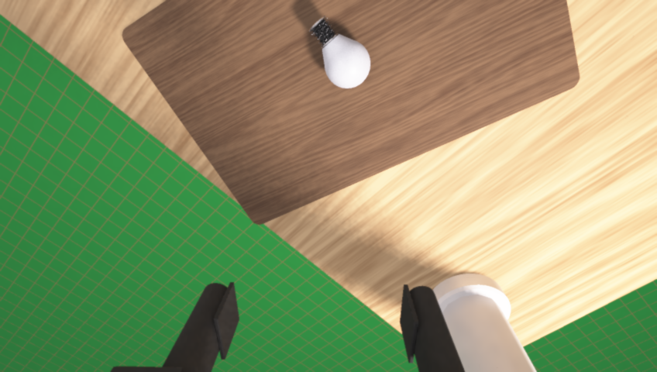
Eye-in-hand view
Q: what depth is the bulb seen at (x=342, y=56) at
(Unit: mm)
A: Around 243 mm.
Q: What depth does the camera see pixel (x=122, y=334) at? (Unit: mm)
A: Looks like 1358 mm.
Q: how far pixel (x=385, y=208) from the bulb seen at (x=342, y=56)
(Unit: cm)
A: I'd say 16.2 cm.
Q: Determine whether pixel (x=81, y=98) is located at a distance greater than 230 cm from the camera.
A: no
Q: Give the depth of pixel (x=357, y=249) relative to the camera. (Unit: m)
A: 0.364 m, roughly.
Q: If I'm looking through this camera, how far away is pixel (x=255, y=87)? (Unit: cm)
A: About 28.8 cm.
